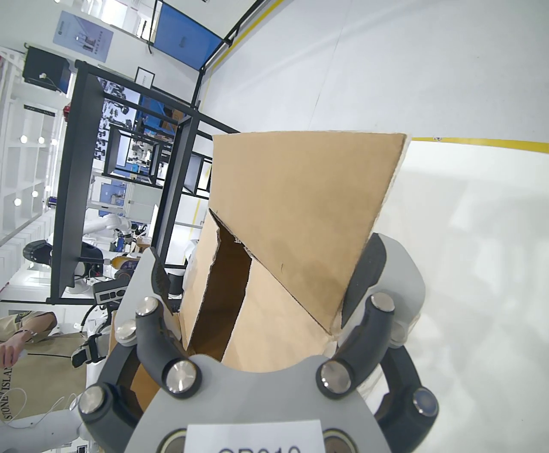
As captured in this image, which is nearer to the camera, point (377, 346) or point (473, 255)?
point (377, 346)

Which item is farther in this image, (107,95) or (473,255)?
(107,95)

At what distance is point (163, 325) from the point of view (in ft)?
0.237

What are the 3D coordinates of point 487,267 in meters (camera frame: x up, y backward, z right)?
(-0.047, -0.212, 0.233)

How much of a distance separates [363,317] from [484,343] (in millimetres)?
259

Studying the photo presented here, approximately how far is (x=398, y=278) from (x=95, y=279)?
1.869 m

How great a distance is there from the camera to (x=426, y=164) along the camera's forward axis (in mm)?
263

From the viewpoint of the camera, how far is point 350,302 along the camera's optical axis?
0.086m

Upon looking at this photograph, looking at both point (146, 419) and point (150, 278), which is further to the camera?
point (150, 278)

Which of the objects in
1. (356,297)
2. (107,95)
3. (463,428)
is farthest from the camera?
(107,95)

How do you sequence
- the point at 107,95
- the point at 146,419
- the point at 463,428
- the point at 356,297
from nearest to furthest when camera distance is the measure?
the point at 146,419 < the point at 356,297 < the point at 463,428 < the point at 107,95

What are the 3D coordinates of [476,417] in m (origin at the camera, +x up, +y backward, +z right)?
(-0.210, -0.197, 0.221)

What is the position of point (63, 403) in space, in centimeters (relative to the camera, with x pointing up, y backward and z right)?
(-58.9, -59.6, -69.5)

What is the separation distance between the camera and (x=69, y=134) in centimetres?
56.4

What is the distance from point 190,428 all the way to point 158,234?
3.846 feet

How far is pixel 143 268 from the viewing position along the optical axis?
0.316 ft

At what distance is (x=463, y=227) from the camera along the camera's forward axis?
0.761ft

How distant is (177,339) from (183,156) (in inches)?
30.08

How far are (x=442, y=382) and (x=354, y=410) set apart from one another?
0.284m

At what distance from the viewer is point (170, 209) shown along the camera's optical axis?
77.0 centimetres

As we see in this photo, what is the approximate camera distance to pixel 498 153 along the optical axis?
20.6 centimetres

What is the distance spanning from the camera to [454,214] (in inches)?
9.40
